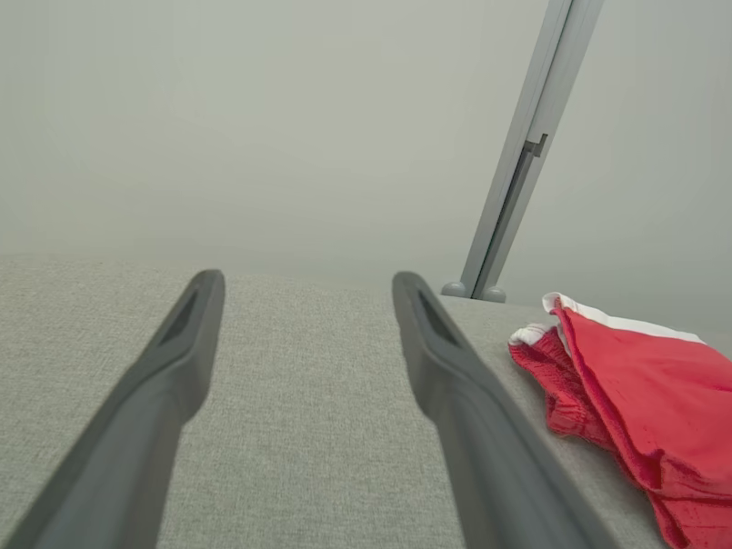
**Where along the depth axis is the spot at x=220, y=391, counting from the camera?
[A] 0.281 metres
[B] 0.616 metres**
A

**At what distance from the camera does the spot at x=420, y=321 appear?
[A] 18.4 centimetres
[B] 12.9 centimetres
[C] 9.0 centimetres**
C

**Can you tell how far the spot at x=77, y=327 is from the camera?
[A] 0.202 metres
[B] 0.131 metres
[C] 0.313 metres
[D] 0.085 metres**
C

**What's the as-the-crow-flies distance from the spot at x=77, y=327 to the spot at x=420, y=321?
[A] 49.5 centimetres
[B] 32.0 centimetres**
B

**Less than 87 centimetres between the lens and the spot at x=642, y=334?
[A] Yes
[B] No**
A

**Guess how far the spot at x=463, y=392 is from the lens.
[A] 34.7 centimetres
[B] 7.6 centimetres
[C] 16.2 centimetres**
B

